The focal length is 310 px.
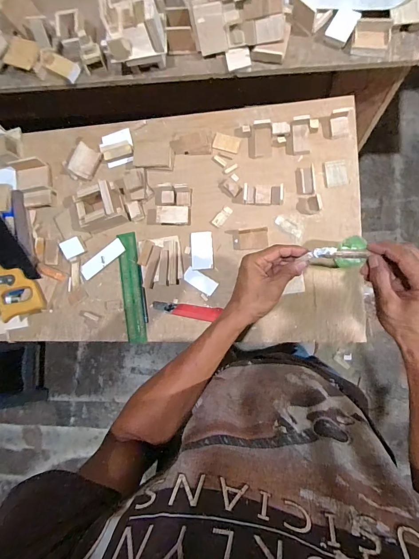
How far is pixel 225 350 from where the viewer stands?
17.70 inches

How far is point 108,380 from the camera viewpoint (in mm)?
1537

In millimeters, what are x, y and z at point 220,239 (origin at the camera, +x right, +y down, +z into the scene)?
(26, -91, 709)

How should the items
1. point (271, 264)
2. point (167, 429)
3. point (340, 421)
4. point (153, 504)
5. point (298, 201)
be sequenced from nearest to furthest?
point (153, 504), point (340, 421), point (167, 429), point (271, 264), point (298, 201)

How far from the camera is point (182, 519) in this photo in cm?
22.5

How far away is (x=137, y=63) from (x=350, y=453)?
848 millimetres

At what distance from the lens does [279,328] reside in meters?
0.677

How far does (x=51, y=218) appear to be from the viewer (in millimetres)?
773

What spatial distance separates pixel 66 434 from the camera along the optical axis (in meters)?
1.510

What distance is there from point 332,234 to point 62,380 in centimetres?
144.2

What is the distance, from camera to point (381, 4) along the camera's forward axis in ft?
2.117

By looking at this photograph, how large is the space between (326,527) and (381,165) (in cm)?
160.6

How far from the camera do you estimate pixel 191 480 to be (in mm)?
253

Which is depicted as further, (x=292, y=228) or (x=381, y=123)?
(x=381, y=123)

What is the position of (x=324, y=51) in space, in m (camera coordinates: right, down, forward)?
(0.256, -0.505, 0.699)

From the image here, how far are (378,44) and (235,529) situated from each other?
874 millimetres

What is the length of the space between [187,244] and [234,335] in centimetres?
32.9

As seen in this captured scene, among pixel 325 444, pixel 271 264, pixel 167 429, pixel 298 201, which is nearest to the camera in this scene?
pixel 325 444

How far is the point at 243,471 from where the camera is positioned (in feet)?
0.886

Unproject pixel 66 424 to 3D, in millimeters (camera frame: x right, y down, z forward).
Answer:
(-689, 697, 1519)

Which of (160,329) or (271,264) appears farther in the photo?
(160,329)

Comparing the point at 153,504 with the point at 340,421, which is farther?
the point at 340,421

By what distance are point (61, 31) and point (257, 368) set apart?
87.9cm
